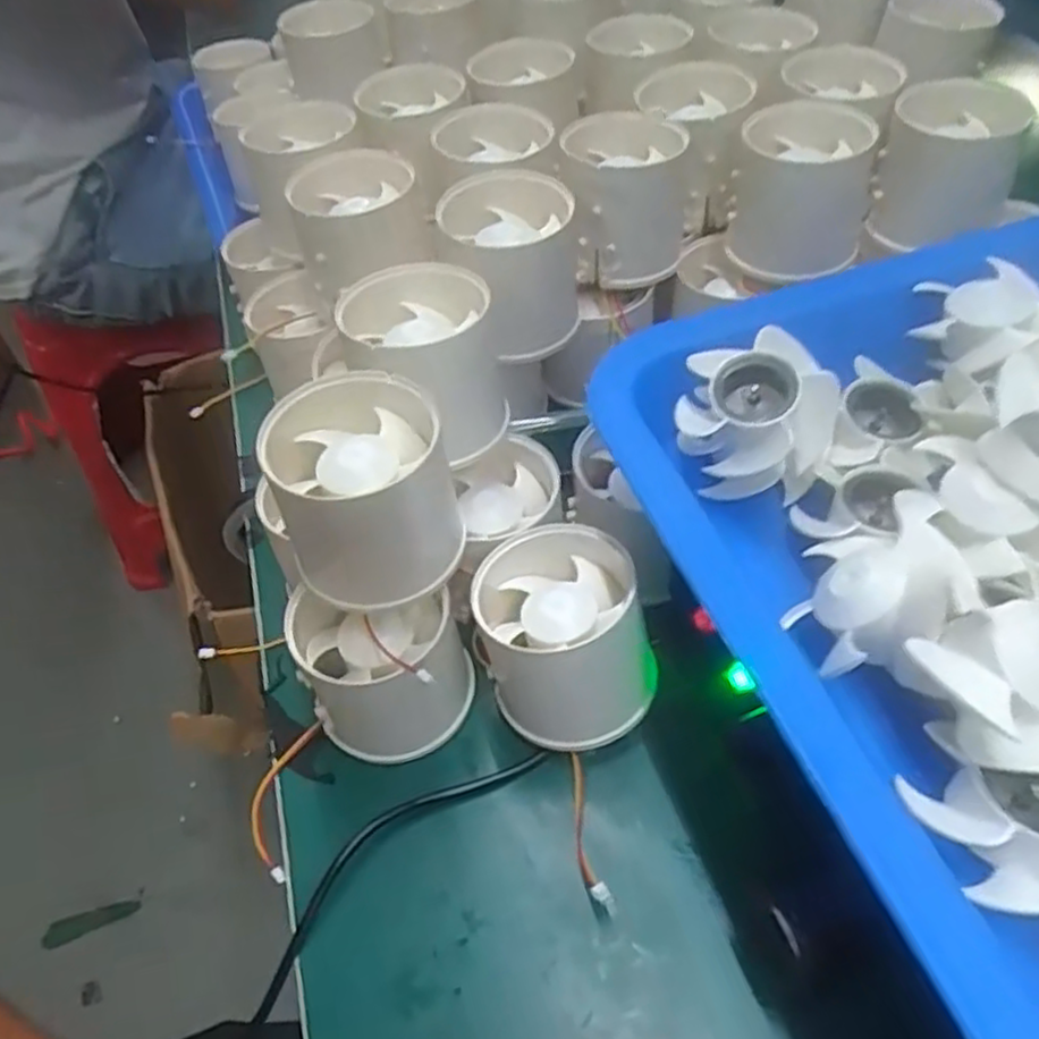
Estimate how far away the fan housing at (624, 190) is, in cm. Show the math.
Endpoints: (624, 111), (624, 289)
Actual span ~ 7.4 cm
Span in the image = 289 - 111 = 178 px
Focal length ~ 820 px
Distance = focal length * actual span / span in the image = 820 * 7.4 / 178 = 34.1 cm
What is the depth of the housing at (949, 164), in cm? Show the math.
Endpoints: (961, 77), (915, 248)
Actual span ~ 7.3 cm
Span in the image = sqrt((961 - 915)**2 + (248 - 77)**2) = 177 px
Distance = focal length * actual span / span in the image = 820 * 7.3 / 177 = 33.8 cm
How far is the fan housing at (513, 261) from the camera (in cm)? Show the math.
Endpoints: (509, 169), (509, 361)
Actual span ~ 7.4 cm
Span in the image = 361 - 169 = 192 px
Distance = focal length * actual span / span in the image = 820 * 7.4 / 192 = 31.6 cm
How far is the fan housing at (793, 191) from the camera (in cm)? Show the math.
Endpoints: (802, 99), (802, 280)
Actual span ~ 7.6 cm
Span in the image = 280 - 99 = 181 px
Distance = focal length * actual span / span in the image = 820 * 7.6 / 181 = 34.4 cm
